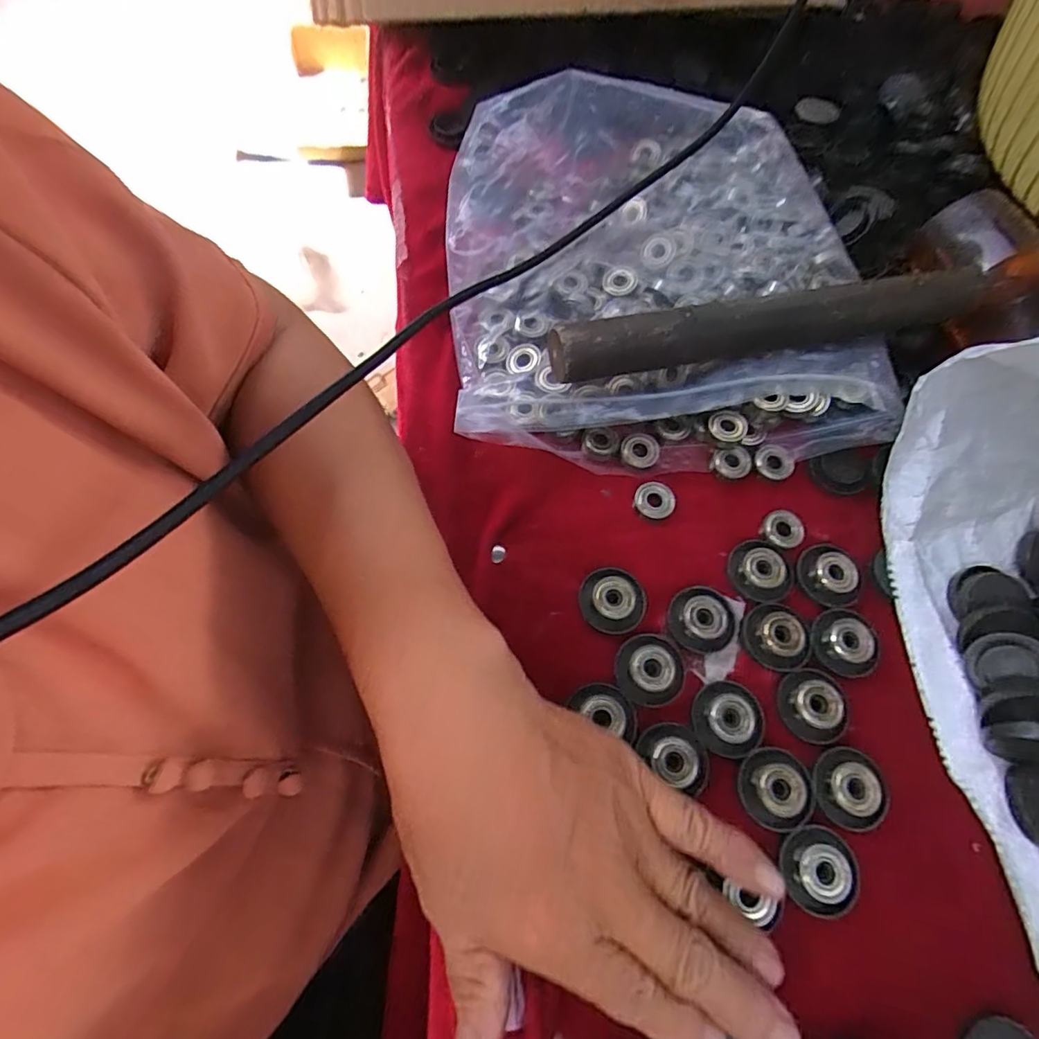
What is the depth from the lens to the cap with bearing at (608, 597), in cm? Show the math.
Opposite edges: (578, 601), (645, 601)
Physical size across the line of sight ≈ 3.3 cm
Apparent size = 645 − 578 = 67 px
Focal length ≈ 550 px
Distance from the camera = focal length × physical size / apparent size = 550 × 3.3 / 67 = 27.1 cm
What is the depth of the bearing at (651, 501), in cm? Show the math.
Opposite edges: (633, 501), (676, 501)
Physical size across the line of sight ≈ 2.3 cm
Apparent size = 676 − 633 = 43 px
Distance from the camera = focal length × physical size / apparent size = 550 × 2.3 / 43 = 29.4 cm
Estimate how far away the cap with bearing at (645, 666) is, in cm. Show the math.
Opposite edges: (650, 634), (650, 707)
Physical size across the line of sight ≈ 3.4 cm
Apparent size = 707 − 634 = 73 px
Distance from the camera = focal length × physical size / apparent size = 550 × 3.4 / 73 = 25.6 cm
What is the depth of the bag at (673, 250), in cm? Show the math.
Opposite edges: (453, 349), (887, 349)
Physical size across the line of sight ≈ 26.2 cm
Apparent size = 887 − 453 = 434 px
Distance from the camera = focal length × physical size / apparent size = 550 × 26.2 / 434 = 33.2 cm
